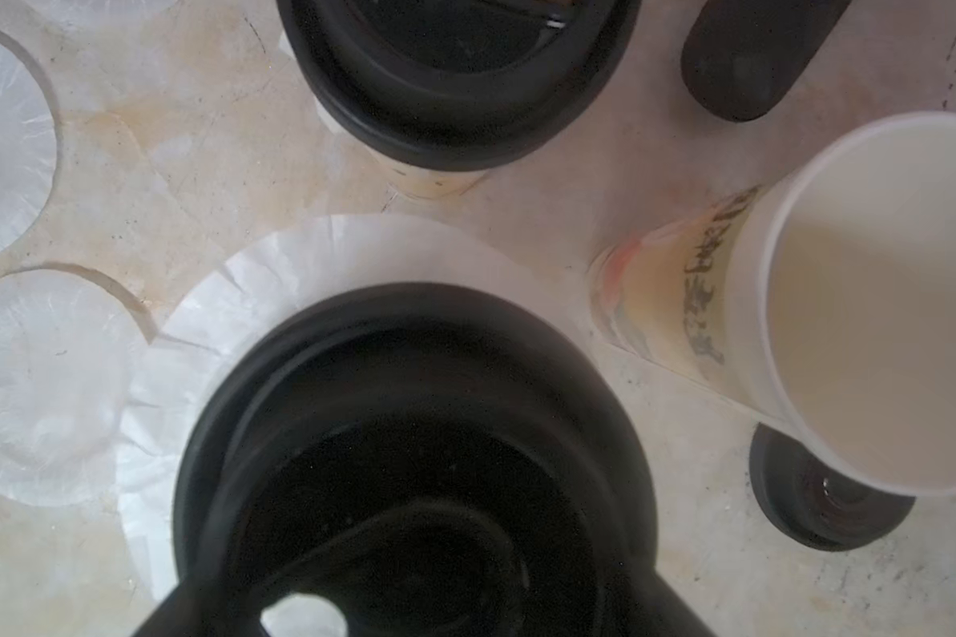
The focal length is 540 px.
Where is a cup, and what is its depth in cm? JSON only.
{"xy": [937, 232], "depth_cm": 15.6}
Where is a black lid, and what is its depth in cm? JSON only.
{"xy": [825, 509], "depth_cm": 29.0}
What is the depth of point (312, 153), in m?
0.298
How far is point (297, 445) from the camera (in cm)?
8.7
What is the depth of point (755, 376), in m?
0.144
